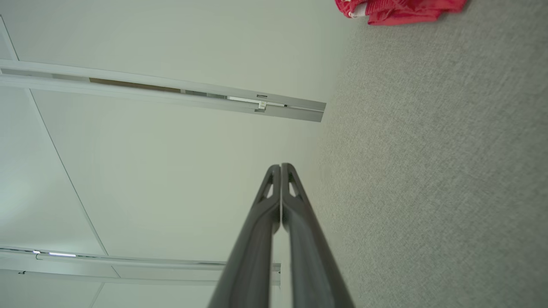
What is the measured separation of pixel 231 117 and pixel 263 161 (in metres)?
0.224

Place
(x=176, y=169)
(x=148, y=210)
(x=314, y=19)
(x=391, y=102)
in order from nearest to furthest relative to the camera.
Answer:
(x=391, y=102)
(x=314, y=19)
(x=176, y=169)
(x=148, y=210)

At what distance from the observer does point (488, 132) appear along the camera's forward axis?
12.6 centimetres

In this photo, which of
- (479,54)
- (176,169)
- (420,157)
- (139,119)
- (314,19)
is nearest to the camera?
(479,54)

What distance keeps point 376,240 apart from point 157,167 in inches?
34.90

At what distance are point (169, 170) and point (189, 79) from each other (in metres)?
0.405

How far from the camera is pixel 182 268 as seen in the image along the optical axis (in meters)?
1.314

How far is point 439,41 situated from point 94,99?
3.063ft

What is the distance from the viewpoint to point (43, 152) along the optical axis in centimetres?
82.3

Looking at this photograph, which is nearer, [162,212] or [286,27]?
[286,27]

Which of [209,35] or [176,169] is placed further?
[176,169]

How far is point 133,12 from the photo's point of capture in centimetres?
56.5

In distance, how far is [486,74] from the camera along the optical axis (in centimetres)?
12.9

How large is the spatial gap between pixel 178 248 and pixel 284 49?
3.841 ft

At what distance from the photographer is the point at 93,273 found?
141.4 cm

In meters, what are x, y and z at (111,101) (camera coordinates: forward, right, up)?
(0.709, -0.569, 0.181)

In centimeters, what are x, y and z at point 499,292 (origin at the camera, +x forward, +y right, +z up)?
(11.3, 12.8, -8.0)

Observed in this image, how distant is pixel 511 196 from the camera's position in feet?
0.367

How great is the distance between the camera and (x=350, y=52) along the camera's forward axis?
337mm

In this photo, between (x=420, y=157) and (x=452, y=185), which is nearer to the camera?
(x=452, y=185)

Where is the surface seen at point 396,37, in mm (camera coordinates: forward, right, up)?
(221, 129, 124)

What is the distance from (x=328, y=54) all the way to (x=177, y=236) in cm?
112.6

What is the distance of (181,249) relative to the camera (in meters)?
1.187
